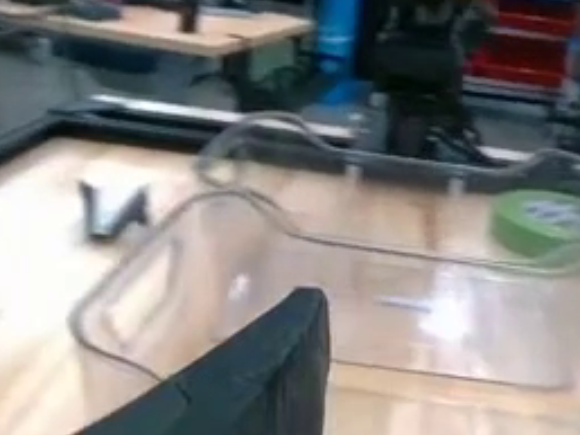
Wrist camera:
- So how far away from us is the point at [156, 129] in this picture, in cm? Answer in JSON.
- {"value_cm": 81.8}
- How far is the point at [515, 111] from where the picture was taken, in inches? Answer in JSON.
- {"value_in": 176.8}
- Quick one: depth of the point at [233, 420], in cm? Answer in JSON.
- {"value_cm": 6.8}
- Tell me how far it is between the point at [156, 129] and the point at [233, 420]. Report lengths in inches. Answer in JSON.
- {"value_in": 30.3}
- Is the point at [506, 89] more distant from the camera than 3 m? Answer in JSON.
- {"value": true}
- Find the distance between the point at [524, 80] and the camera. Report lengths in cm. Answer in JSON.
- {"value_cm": 456.4}
